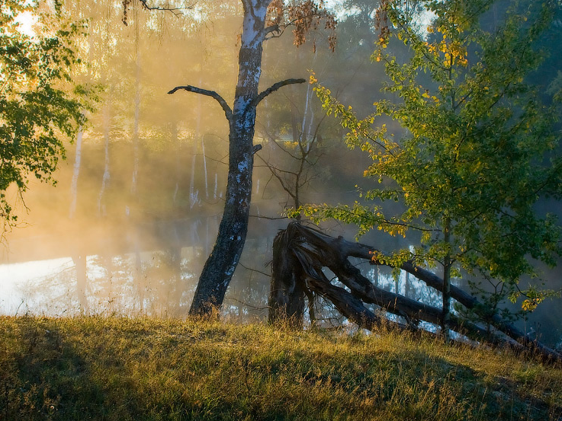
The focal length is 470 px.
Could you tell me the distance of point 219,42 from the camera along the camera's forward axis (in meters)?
29.7

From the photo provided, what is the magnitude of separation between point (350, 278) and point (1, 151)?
6935 mm

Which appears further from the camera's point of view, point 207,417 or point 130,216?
point 130,216

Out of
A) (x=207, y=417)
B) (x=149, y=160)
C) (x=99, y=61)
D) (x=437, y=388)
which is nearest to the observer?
(x=207, y=417)

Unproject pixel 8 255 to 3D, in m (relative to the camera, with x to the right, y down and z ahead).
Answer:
(-11.79, 1.95, 19.58)

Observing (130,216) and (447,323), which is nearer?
(447,323)

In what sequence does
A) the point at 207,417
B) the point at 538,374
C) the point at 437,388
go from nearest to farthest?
the point at 207,417, the point at 437,388, the point at 538,374

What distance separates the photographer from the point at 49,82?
8.90 meters

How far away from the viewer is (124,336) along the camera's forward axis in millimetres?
5758

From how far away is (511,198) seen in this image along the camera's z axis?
7051mm

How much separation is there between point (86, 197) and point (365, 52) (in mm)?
25152

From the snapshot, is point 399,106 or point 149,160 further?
point 149,160

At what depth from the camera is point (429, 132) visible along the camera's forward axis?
7422mm

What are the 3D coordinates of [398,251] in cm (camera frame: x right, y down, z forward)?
(201, 71, 829)

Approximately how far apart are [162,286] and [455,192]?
39.8 feet

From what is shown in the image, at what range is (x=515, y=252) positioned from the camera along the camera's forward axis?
6.97 m

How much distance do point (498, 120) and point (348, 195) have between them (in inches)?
1169

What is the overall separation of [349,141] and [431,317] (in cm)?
372

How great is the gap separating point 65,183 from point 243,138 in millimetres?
23846

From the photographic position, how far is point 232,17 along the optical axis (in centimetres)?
2943

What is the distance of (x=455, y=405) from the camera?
15.2 ft

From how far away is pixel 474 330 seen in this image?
349 inches

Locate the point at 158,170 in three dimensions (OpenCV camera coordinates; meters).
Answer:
(-8.97, -2.92, 33.99)
